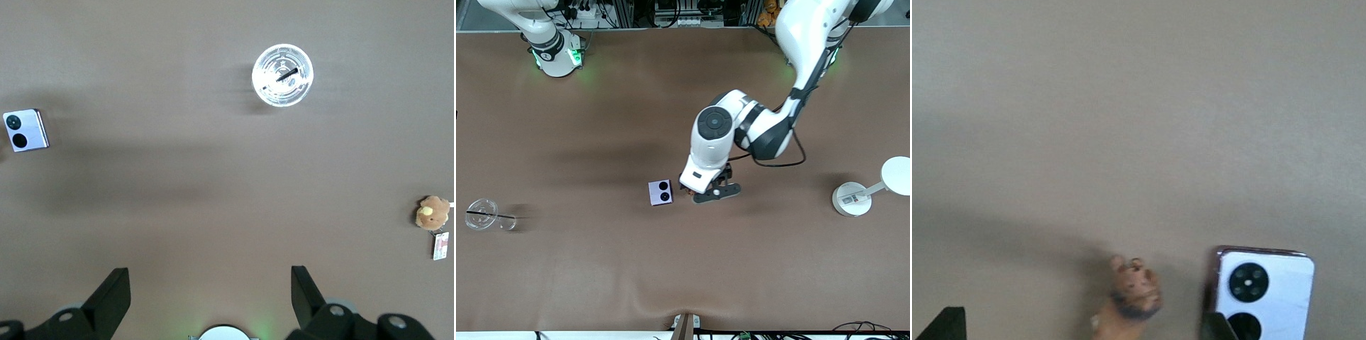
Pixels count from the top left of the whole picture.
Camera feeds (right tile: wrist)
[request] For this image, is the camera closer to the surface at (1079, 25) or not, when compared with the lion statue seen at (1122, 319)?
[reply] nope
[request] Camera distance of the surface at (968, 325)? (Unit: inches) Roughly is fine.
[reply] 12 in
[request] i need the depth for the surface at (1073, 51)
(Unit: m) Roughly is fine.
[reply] 0.29 m
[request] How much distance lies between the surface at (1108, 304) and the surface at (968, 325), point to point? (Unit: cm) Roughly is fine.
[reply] 13 cm
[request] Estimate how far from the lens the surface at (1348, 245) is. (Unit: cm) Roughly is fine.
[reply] 33 cm
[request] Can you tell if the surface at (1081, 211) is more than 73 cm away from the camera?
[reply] nope
